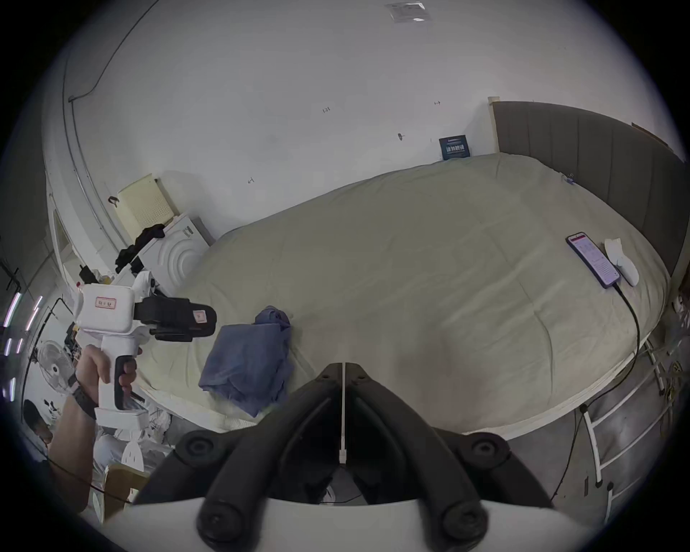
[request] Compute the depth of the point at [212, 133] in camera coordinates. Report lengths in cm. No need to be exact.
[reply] Approximately 95 centimeters
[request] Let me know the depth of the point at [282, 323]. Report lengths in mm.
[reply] Approximately 392 millimeters
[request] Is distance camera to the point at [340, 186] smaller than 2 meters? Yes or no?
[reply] Yes
